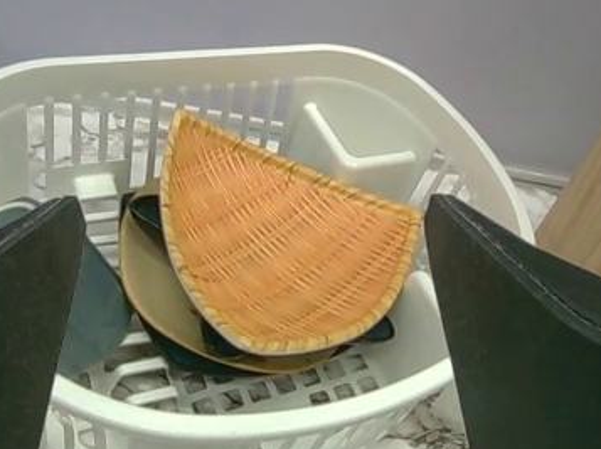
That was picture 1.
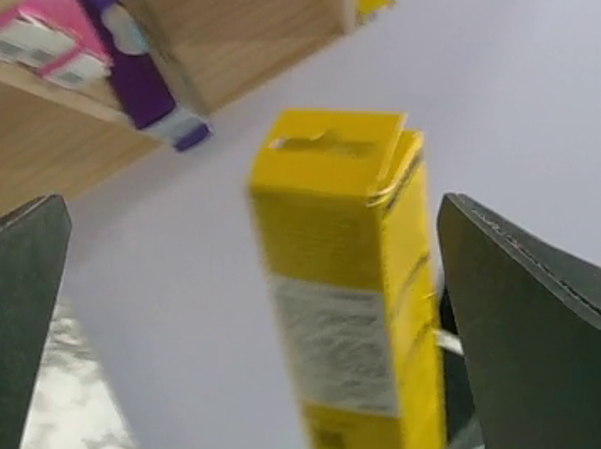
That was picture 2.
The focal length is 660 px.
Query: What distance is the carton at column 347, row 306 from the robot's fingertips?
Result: roughly 42 millimetres
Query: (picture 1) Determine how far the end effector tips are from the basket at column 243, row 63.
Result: roughly 435 millimetres
